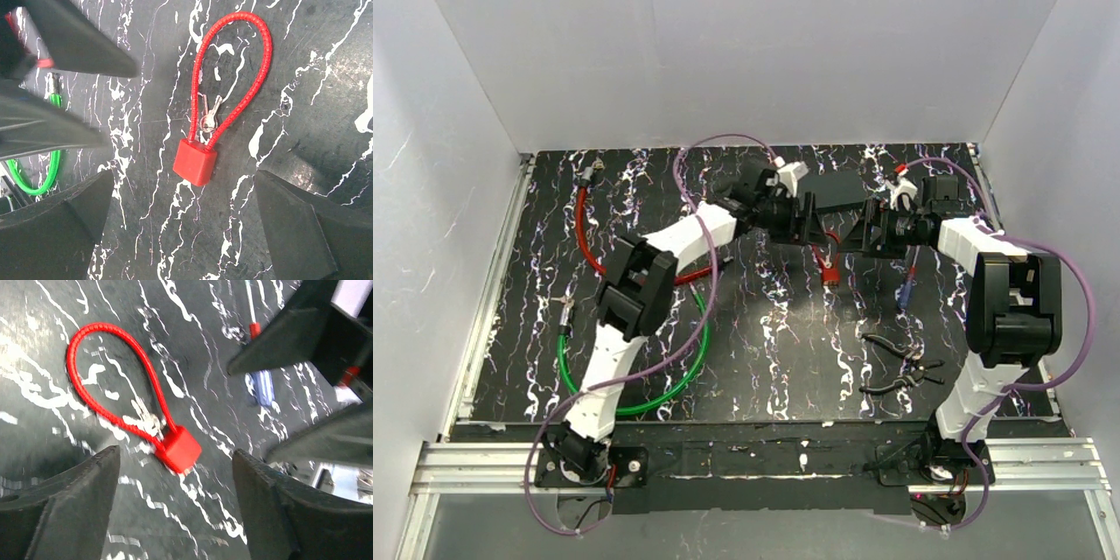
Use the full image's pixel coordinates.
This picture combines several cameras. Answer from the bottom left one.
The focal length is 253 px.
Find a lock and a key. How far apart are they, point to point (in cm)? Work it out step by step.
Lock: pixel (178, 449), depth ≈ 21.6 cm
Key: pixel (149, 423), depth ≈ 21.6 cm
Gap in the image plane ≈ 3.3 cm
Depth gap = 21.6 − 21.6 = 0.0 cm
Total distance = √(gap in the image plane² + depth gap²) = √(3.3² + 0.0²) = 3.3 cm
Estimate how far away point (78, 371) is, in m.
0.174
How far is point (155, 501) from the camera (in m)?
0.227
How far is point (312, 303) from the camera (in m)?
0.179
